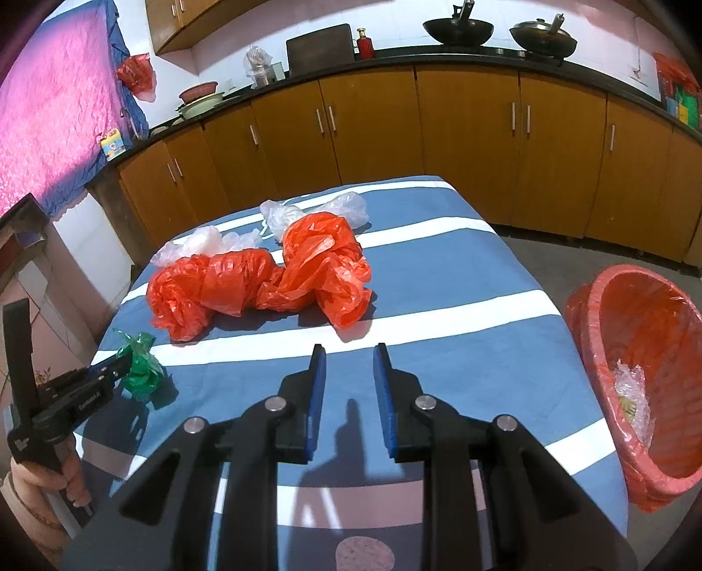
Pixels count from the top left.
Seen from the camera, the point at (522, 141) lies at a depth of 73.1 cm.
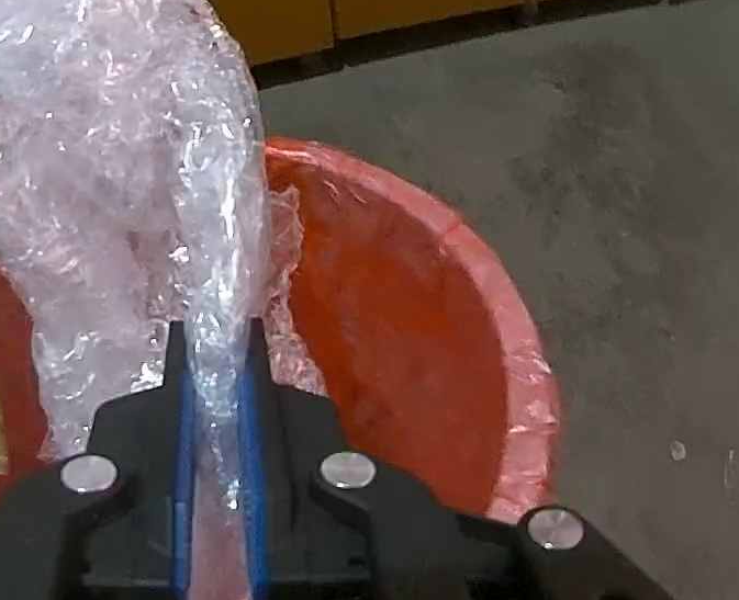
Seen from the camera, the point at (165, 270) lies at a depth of 11.1 cm.
